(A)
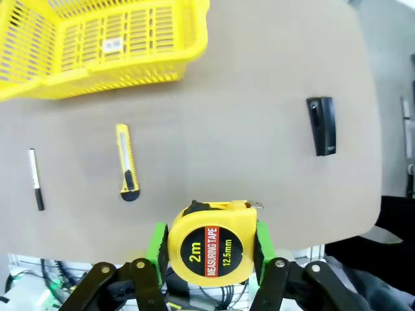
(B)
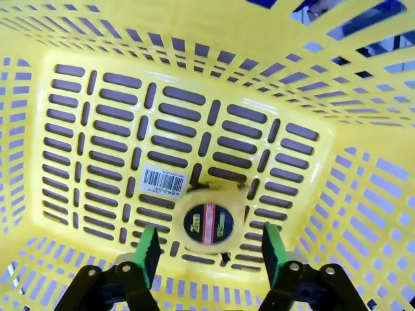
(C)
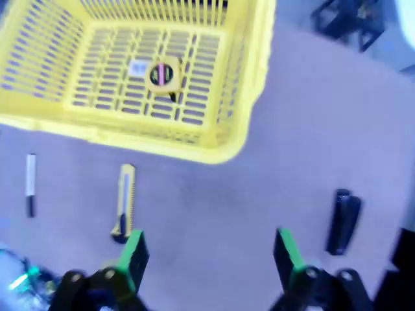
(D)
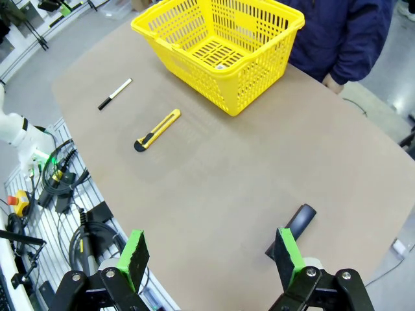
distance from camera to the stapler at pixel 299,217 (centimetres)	38.1
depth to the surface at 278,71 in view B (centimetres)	10.8
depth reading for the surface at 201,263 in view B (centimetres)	23.4
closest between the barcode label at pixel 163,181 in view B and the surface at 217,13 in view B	surface at 217,13 in view B
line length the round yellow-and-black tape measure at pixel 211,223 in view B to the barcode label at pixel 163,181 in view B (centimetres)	5.5
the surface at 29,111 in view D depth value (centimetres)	223.3
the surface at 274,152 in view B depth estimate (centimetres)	19.9
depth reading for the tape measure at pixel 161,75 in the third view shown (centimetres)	35.2
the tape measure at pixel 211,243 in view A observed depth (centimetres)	12.5
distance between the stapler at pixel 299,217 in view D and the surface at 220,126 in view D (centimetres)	27.8
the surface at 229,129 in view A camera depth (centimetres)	43.9
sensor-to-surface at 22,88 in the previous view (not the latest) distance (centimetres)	27.0
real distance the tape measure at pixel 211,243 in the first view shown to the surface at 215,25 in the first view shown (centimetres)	44.0
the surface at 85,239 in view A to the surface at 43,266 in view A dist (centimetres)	32.2
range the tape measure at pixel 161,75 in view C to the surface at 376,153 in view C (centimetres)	42.3
